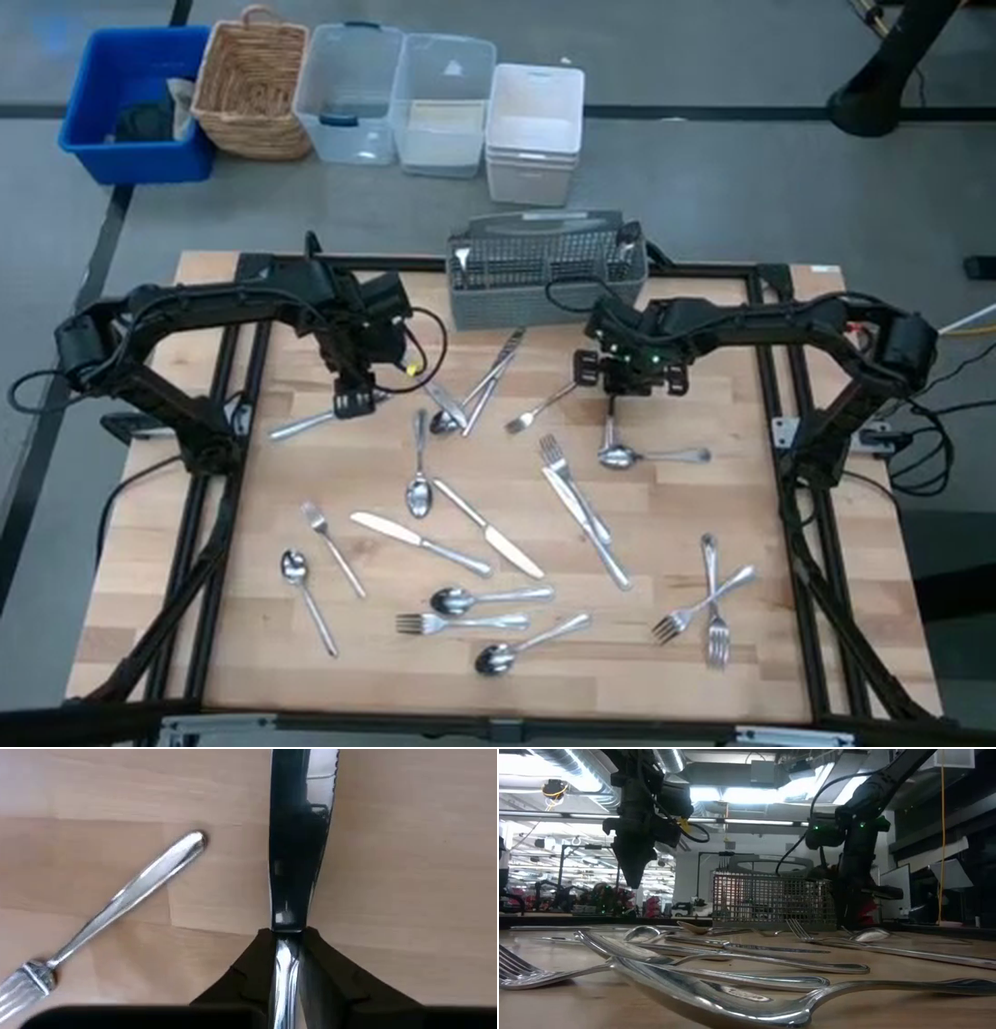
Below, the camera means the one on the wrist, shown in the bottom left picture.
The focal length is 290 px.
(1) Which is the far one, the fork @ (90, 934) or the point at (288, 885)?
Solution: The fork @ (90, 934).
(2) Of the point at (493, 864) and the point at (130, 751), which is a longer way from the camera?
Solution: The point at (130, 751).
(3) The point at (252, 877) is how far from the fork @ (90, 934)? No need to be exact.
Solution: 9 centimetres.
(4) Need depth of the point at (489, 882) from the camera. No need to be exact.
Solution: 10 centimetres.
(5) Is the point at (490, 818) in front of the point at (394, 958), as seen from the camera? (Y/N)
Solution: Y.
(6) I want to know how far the point at (252, 877) is from the camera. No need to be exact.
Solution: 12 centimetres.
